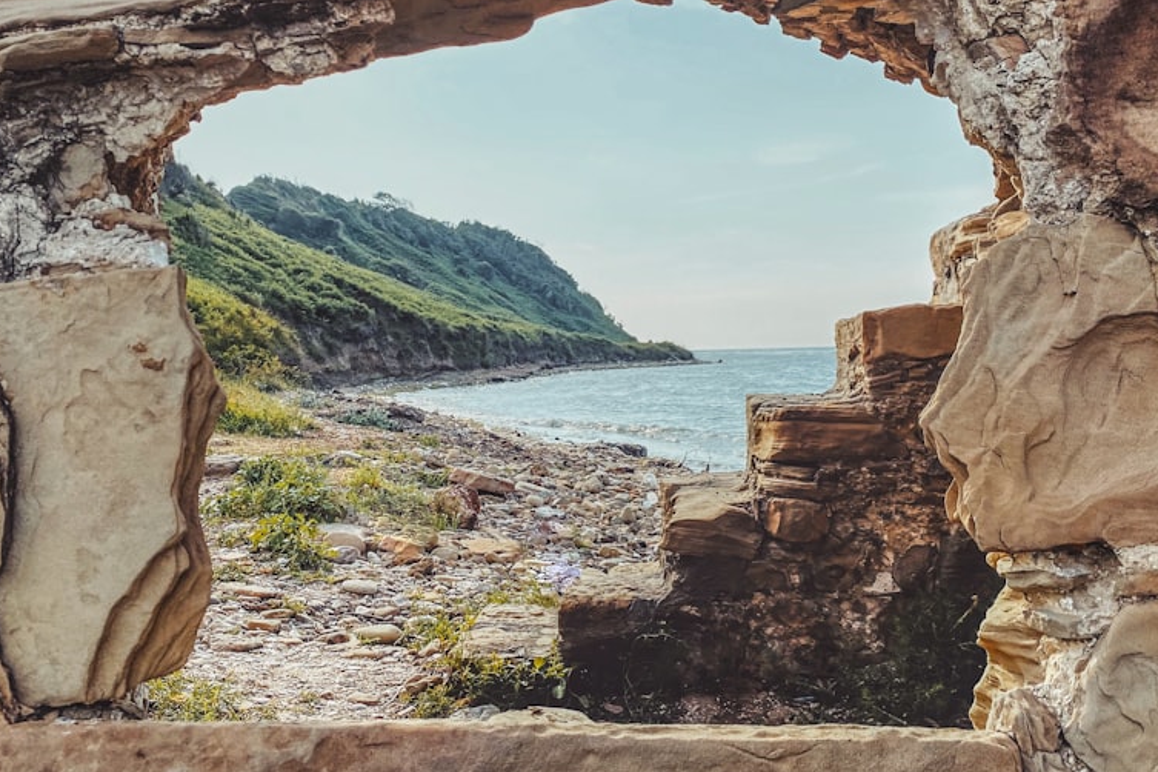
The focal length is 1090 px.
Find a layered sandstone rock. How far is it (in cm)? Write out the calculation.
Location: (794, 535)
Opposite edges: (609, 692), (960, 317)
Size in the image = sqrt((960 - 609)^2 + (692 - 317)^2) = 514 px
Physical size: about 148.1 cm
Distance from the camera = focal length * physical size / size in the image = 1090 * 148.1 / 514 = 314.1 cm
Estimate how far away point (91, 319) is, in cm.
143.2
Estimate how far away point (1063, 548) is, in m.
1.363
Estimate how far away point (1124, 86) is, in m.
1.366
